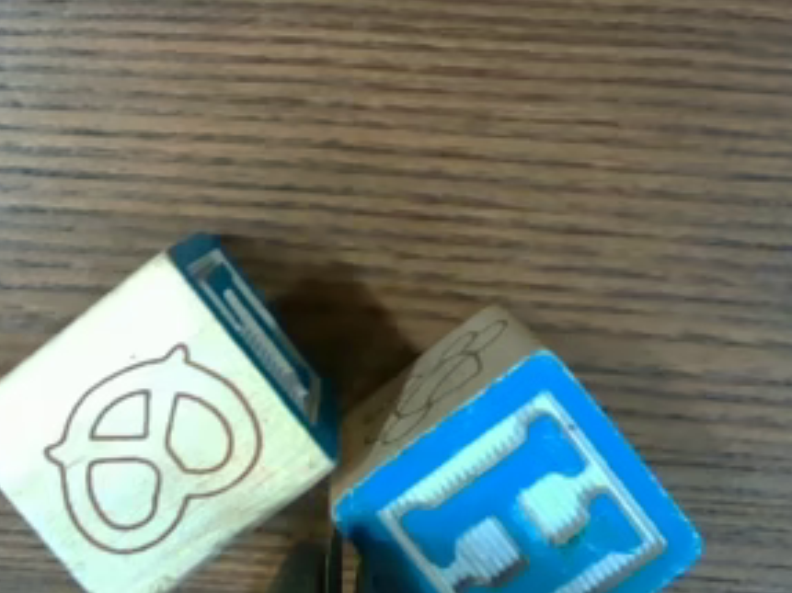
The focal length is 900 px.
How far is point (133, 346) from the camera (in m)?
0.09
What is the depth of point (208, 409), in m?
0.09
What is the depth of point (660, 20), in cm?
11.9
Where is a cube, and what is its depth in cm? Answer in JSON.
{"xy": [147, 437], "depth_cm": 9.4}
